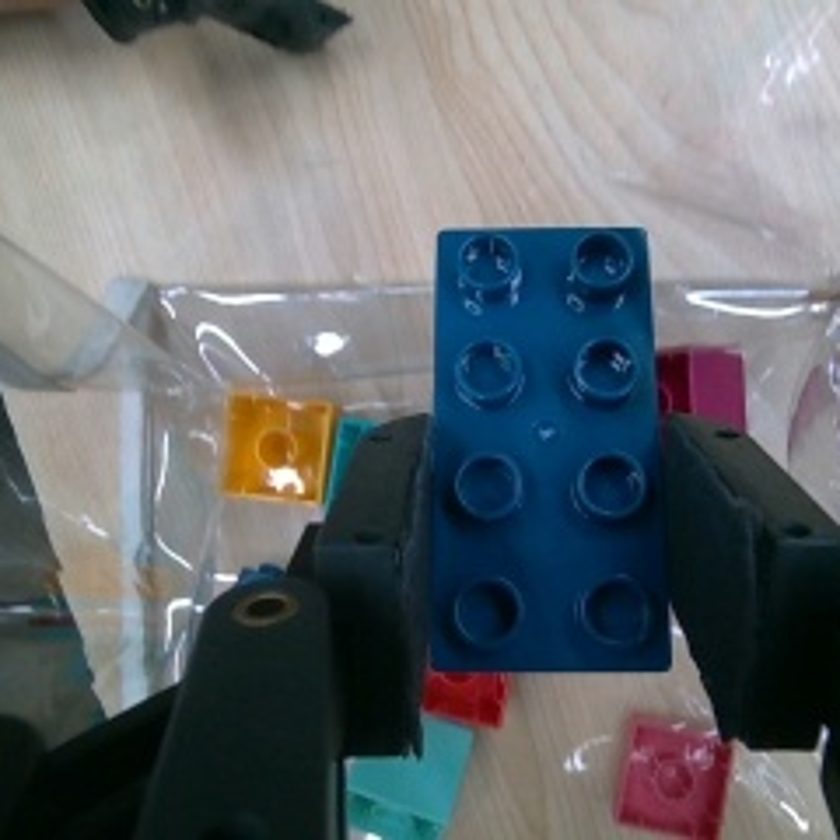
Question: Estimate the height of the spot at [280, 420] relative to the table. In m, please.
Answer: Measured up from the table, the spot at [280, 420] is at 0.023m.

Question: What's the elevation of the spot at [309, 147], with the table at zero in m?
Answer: Measured up from the table, the spot at [309, 147] is at 0.000m.

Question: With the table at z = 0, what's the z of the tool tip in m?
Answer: To bring its tips level with the table, the hand must descend 0.140m.

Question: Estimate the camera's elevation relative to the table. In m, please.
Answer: The lens's height over the table is 0.253m.

